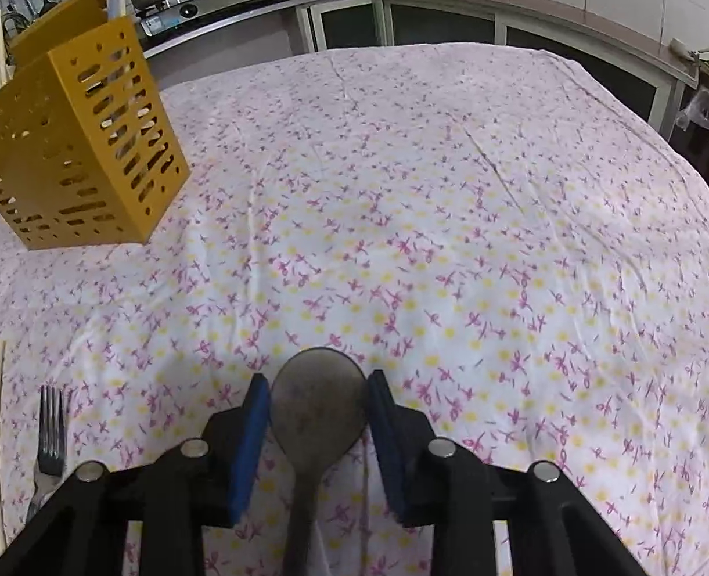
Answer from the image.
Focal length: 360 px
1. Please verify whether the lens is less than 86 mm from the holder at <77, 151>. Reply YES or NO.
NO
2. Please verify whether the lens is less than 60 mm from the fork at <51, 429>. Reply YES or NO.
NO
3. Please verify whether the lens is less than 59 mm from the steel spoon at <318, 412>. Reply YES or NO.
NO
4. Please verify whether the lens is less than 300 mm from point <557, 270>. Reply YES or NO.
YES
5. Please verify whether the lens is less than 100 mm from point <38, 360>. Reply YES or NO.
NO
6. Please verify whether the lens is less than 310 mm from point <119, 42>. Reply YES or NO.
YES
